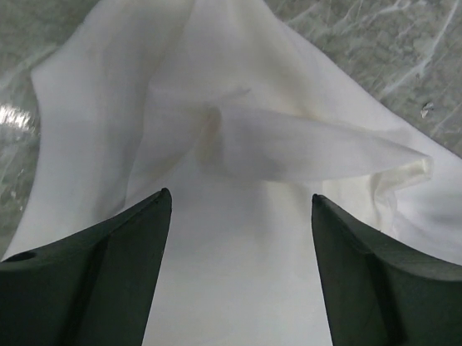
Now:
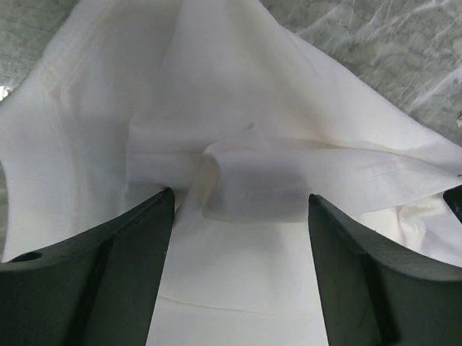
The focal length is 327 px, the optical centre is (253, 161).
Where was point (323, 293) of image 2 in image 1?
on the gripper
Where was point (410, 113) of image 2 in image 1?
[380, 100]
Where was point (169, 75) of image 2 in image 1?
[180, 48]
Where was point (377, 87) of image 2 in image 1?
[351, 75]
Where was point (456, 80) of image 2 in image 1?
[418, 74]
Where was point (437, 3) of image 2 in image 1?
[398, 7]
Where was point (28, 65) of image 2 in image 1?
[69, 30]
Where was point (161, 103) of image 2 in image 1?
[173, 71]
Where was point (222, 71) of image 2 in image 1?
[223, 48]
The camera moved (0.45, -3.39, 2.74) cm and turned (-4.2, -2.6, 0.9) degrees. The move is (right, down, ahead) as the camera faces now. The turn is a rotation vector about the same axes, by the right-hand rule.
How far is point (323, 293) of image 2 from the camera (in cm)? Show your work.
Same point in image 1: it moves with the camera, so can't triangulate
Depth by eye ~ 11.9 cm
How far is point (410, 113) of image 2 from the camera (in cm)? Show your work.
Same point in image 1: (380, 100)
Lens distortion: small
Without the rotation = (380, 100) rotated by (4.2, 2.6, -0.9) degrees = (399, 71)
Disparity in y = 71 - 113 = -42 px
Pixels from centre = 71 - 161 = -90 px
Depth = (focal length * move down - pixels from centre * move ahead) / disparity = (327 * (-3.39) - (-90) * 2.74) / (-42) = (-1108.53 - (-246.6)) / (-42) = -861.93 / (-42) = 20.5 cm
